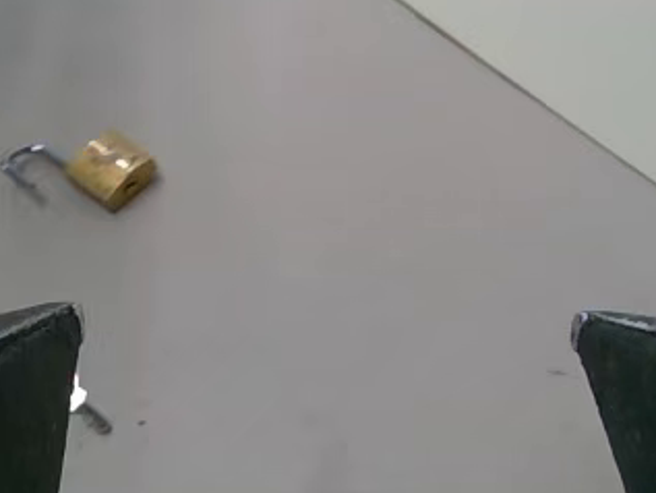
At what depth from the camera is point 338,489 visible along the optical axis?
208 mm

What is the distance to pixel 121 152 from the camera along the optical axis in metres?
0.267

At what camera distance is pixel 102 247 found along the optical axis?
258 millimetres

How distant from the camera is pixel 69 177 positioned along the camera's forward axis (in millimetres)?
273

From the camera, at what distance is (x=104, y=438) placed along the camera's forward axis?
219mm

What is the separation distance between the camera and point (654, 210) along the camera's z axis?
28.7cm
